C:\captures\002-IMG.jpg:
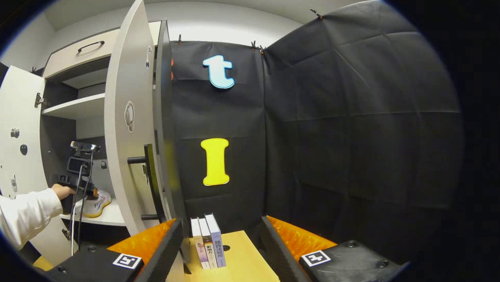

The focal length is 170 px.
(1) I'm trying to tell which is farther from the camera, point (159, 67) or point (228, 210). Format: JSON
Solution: {"result": "point (228, 210)"}
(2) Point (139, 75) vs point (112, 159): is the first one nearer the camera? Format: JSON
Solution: {"result": false}
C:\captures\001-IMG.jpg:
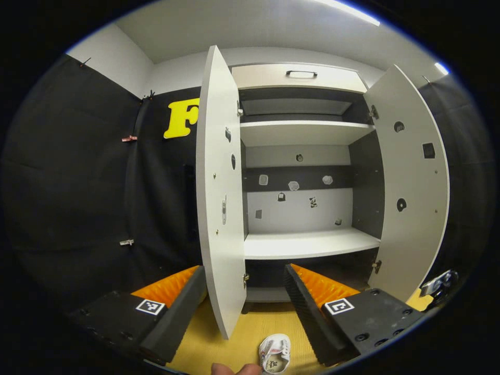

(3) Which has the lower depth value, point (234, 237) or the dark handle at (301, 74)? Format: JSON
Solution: {"result": "point (234, 237)"}
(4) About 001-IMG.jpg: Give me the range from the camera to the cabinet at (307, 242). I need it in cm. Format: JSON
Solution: {"result_cm": 55.1}
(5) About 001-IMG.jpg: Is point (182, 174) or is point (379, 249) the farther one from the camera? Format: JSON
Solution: {"result": "point (182, 174)"}
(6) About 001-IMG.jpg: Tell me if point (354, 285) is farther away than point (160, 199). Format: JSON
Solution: {"result": false}
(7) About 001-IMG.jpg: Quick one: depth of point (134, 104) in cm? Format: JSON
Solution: {"result_cm": 85.1}
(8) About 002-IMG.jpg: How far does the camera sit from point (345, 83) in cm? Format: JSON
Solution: {"result_cm": 60.1}
